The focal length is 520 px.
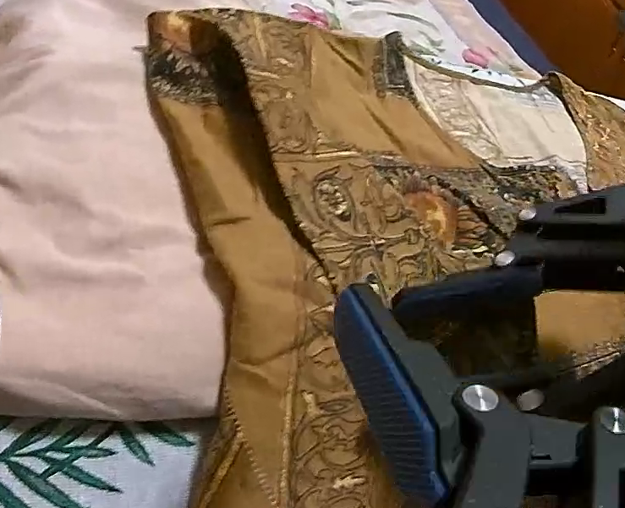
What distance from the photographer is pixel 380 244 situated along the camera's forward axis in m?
0.217

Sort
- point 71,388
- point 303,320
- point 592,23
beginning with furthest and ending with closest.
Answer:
1. point 592,23
2. point 303,320
3. point 71,388

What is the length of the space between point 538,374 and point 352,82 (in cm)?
19.1

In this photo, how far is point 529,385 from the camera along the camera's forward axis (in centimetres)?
13.8

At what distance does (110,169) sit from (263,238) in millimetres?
62

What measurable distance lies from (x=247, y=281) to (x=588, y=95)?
395mm

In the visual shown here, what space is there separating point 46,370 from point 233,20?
185 millimetres

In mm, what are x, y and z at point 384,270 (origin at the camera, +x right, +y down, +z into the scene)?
(29, 7, 210)

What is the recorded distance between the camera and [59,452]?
0.143m

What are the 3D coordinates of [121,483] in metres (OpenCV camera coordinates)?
(-0.054, 0.074, 0.145)

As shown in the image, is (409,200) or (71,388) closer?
(71,388)

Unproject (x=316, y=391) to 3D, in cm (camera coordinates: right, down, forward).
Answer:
(0.3, 4.5, 16.7)

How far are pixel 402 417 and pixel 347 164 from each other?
16.1 cm

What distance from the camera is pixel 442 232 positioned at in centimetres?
24.3

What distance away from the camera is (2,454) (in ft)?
0.440

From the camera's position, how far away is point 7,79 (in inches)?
7.40

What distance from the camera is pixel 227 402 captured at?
157 millimetres

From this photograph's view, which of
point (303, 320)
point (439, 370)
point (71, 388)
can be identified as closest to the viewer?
point (439, 370)

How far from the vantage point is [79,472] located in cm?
14.2

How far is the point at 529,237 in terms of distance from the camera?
190mm

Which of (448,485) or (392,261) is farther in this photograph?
(392,261)

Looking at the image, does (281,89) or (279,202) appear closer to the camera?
(279,202)

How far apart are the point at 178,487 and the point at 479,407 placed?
10.8 cm
